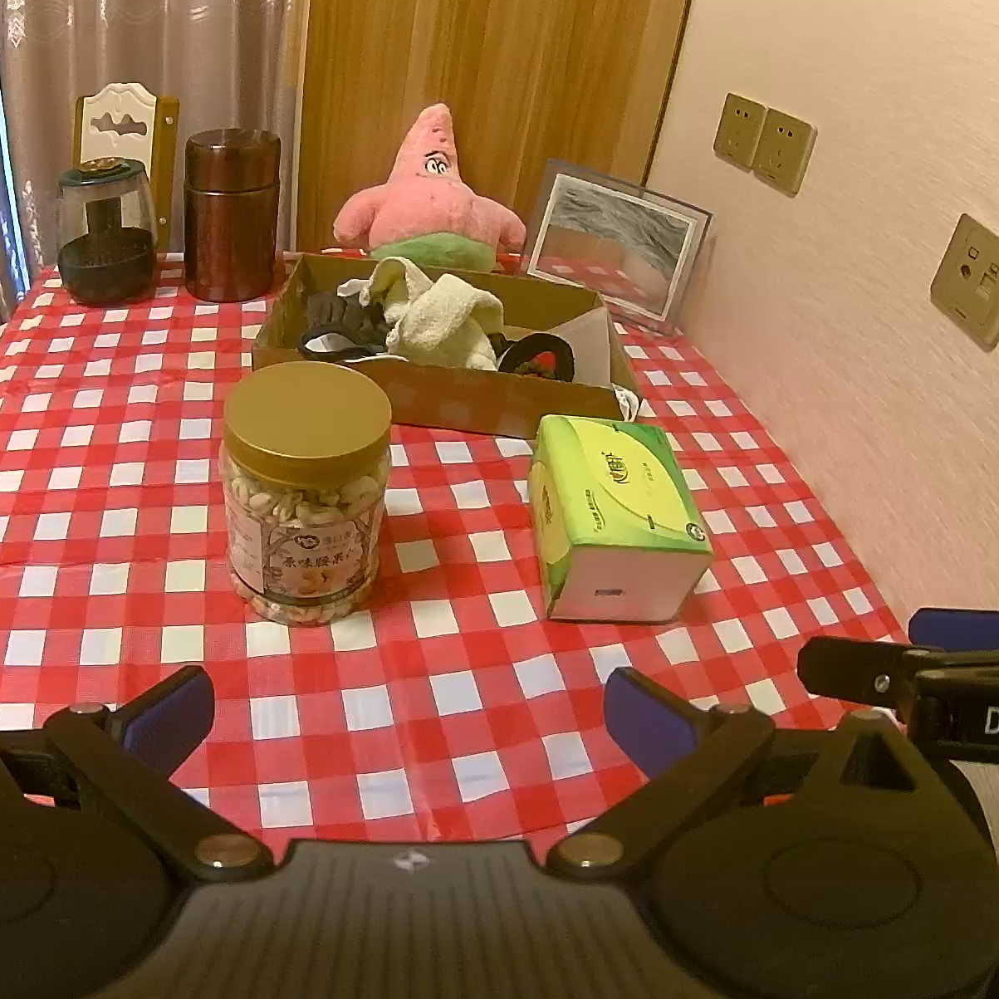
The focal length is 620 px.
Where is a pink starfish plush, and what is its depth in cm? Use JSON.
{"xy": [430, 191], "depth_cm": 64.4}
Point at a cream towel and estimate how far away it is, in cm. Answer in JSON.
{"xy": [443, 316], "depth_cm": 49.6}
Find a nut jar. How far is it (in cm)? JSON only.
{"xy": [306, 490], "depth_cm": 31.7}
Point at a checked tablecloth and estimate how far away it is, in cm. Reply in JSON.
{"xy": [93, 512], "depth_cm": 43.1}
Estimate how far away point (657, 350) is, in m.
0.701
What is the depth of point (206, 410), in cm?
53.1
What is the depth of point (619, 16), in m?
0.584
